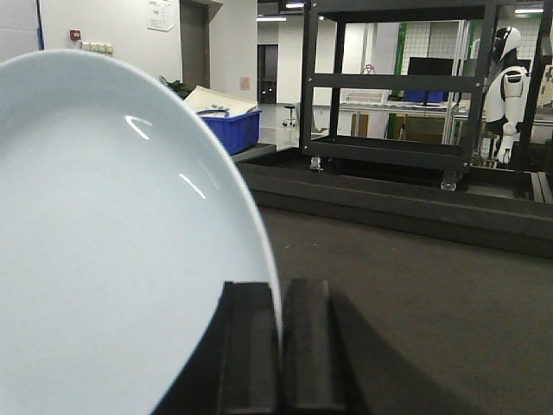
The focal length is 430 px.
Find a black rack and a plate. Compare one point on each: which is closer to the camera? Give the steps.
Black rack: pixel (452, 159), depth ~ 152.9 cm
Plate: pixel (130, 216), depth ~ 16.9 cm
Comparison: 16.9 < 152.9
Closer: plate
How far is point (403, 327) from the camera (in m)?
0.623
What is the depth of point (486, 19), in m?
1.464
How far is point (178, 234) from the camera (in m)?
0.163
